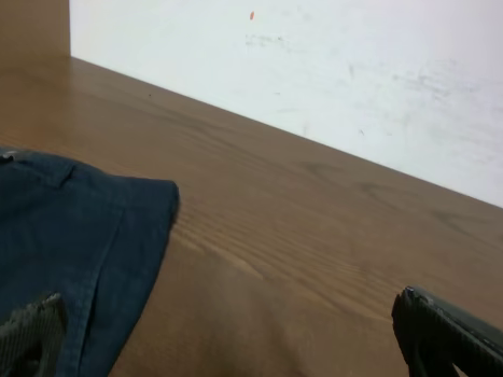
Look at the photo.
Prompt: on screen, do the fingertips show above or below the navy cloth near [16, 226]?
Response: Below.

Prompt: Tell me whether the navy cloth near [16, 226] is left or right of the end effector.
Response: Left.

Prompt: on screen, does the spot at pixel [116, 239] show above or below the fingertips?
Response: Above.

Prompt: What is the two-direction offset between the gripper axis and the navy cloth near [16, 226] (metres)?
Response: 0.182 metres to the left, then 0.091 metres down.

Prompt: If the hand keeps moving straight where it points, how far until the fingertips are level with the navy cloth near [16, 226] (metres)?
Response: 0.178 metres.

